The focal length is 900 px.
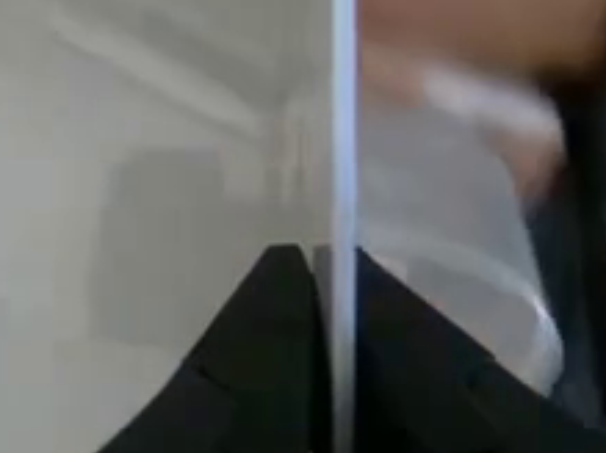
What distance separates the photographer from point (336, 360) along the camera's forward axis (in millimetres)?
82

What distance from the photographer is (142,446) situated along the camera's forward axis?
0.062 meters

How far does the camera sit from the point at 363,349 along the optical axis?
0.257 ft

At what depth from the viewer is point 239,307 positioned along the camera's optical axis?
0.084 metres

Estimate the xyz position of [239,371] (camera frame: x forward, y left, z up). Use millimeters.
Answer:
(72, 5, -11)

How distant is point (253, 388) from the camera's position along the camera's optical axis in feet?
0.229

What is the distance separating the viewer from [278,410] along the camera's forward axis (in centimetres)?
6.7

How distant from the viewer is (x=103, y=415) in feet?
0.576

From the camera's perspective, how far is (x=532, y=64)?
333 millimetres

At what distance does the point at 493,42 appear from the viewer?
0.330 meters

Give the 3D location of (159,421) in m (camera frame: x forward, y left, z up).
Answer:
(0.065, 0.010, -0.014)
